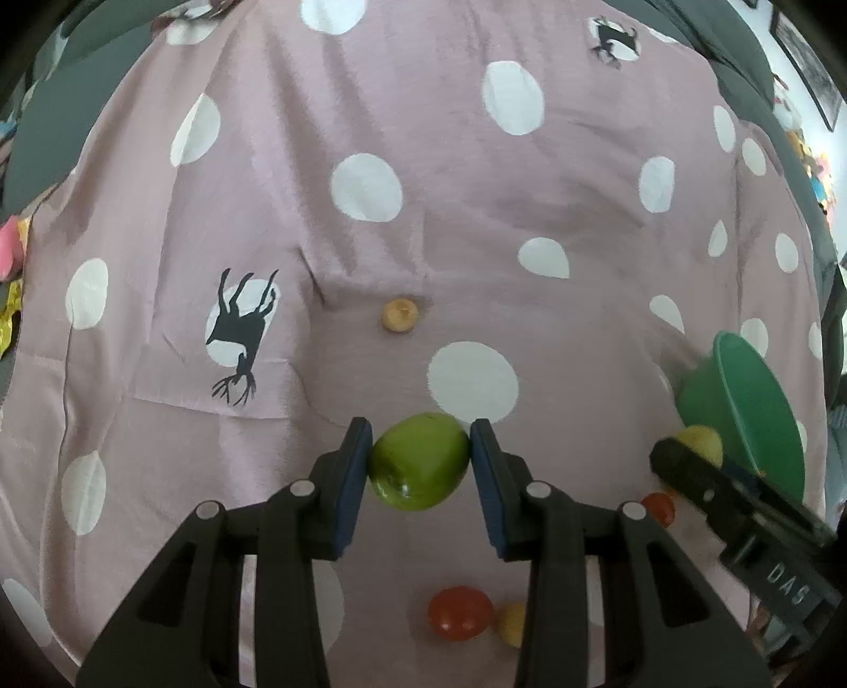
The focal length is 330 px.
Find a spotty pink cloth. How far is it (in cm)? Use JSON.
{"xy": [450, 223], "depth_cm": 29.0}
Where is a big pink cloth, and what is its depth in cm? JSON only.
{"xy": [424, 212], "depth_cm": 27.8}
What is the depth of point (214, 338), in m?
0.20
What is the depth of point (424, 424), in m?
0.11
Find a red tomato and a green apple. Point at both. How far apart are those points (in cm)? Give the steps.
Red tomato: at (459, 613), depth ≈ 11.4 cm
Green apple: at (419, 461), depth ≈ 10.3 cm
Difference in the image plane ≈ 8.9 cm
Depth difference = 11.4 − 10.3 = 1.1 cm
Straight-line distance = √(difference in the image plane² + depth difference²) = √(8.9² + 1.1²) = 9.0 cm
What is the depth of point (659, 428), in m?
0.20
